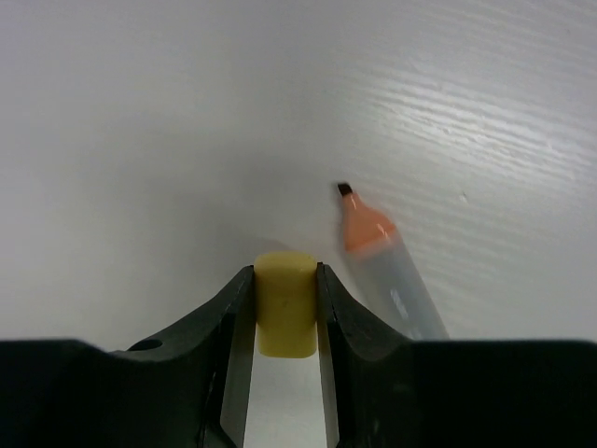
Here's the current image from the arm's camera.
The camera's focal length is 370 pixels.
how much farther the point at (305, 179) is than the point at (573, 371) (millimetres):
127
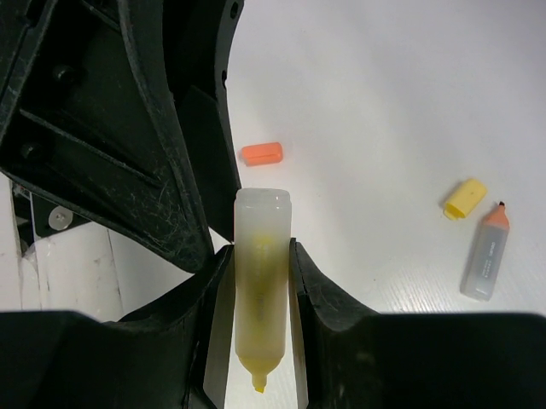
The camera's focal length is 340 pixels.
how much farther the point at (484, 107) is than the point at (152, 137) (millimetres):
260
